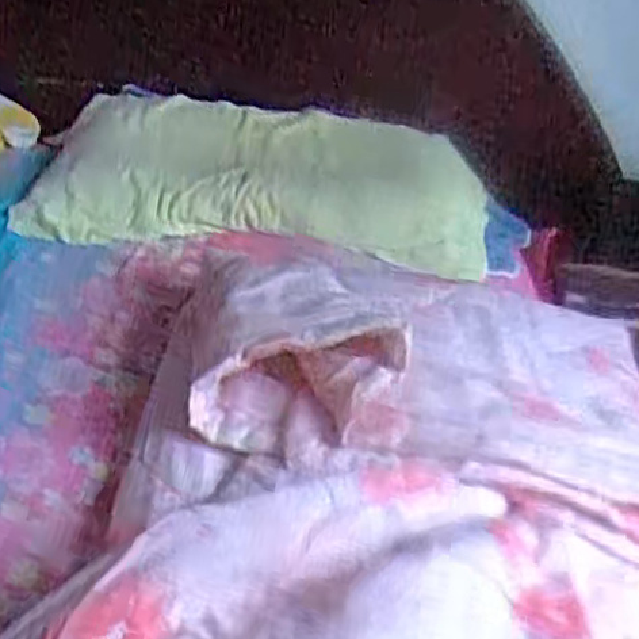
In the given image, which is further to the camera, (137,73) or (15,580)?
(137,73)

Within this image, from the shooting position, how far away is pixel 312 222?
1.320 meters

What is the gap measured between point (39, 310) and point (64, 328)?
55 millimetres

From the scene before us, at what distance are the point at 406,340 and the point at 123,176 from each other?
676mm

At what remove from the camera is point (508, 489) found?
0.766m

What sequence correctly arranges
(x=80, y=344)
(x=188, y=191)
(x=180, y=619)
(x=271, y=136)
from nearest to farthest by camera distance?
(x=180, y=619) < (x=80, y=344) < (x=188, y=191) < (x=271, y=136)

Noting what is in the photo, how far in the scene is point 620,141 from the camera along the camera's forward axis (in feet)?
4.737

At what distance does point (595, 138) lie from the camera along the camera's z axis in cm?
143.1

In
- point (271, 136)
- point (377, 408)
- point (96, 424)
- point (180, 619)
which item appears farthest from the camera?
point (271, 136)

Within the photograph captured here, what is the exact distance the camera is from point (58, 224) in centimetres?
128.5

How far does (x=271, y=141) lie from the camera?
147.4cm

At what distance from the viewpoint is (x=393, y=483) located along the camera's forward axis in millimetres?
733

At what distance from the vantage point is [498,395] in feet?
2.844

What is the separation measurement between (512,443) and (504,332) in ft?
0.599

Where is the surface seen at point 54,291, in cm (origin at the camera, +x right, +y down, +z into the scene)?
(-34.1, -3.6, 115.5)

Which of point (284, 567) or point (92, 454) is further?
point (92, 454)

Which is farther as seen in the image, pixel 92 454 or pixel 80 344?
pixel 80 344

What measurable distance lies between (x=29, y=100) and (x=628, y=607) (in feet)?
4.778

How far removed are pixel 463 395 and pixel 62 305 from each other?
1.774 ft

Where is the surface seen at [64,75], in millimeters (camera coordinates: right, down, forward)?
(-473, -453, 1661)

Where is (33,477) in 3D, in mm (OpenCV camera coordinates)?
(-270, 149, 847)

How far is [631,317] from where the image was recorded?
1.221 m

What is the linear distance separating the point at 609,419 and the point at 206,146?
84.0cm
